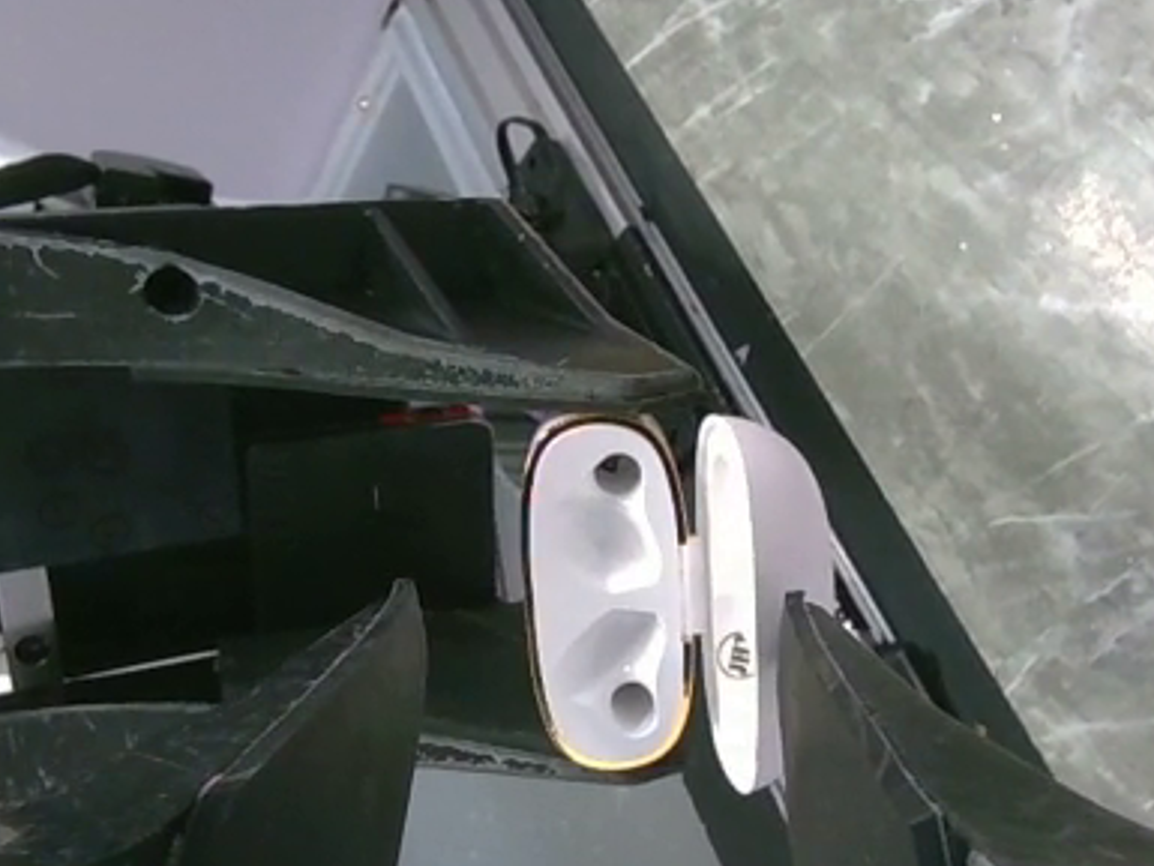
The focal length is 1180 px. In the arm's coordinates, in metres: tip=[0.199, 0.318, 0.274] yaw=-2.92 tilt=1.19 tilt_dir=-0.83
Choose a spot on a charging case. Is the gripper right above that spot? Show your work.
Charging case: pixel (648, 591)
Spot straight below the gripper: (711, 620)
Gap right in the picture ≈ -0.007 m
Gap up in the picture ≈ 0.004 m
Picture right, in the arm's axes = (cos(yaw), sin(yaw)) = (cos(-2.92), sin(-2.92)) = (-0.976, -0.220)
Picture up, in the arm's axes = (-sin(yaw), cos(yaw)) = (0.220, -0.976)
Move = gap right × picture right + gap up × picture up = -0.007 × (-0.976, -0.220) + 0.004 × (0.220, -0.976) = (0.008, -0.002) m
New position = tip + move = (0.199, 0.318) + (0.008, -0.002) = (0.207, 0.316) m
Length of the move = √(0.008² + (-0.002)²) = 0.008 m
Lined up (within 0.02 m)? 0.008 < 0.02, so yes
